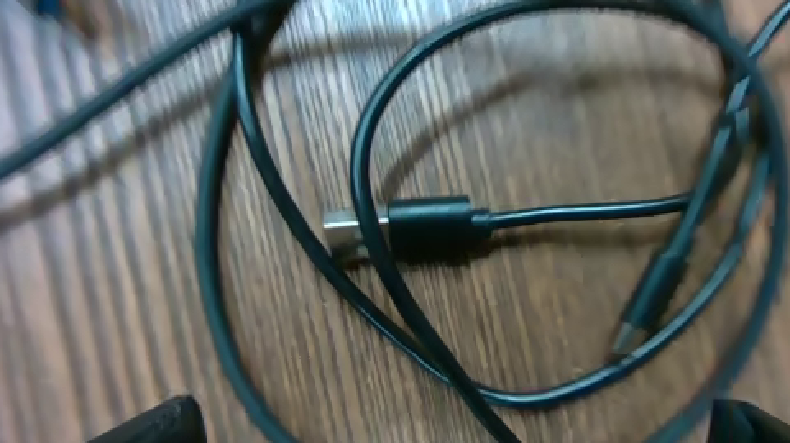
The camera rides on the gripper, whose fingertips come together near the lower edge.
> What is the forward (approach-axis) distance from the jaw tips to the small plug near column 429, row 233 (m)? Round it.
0.03 meters along the approach axis.
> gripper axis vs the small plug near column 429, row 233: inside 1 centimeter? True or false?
false
